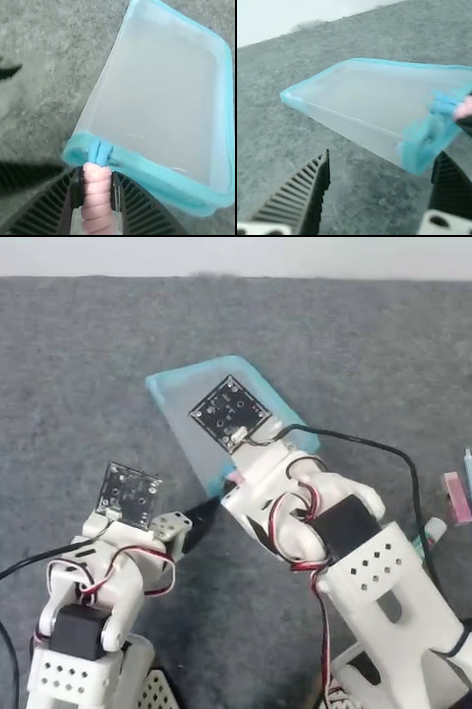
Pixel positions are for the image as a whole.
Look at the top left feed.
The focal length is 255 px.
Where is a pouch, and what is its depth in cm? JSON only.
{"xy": [171, 113], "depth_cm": 27.4}
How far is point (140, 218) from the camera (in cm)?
9.2
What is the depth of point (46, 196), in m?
0.102
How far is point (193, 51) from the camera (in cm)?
29.7
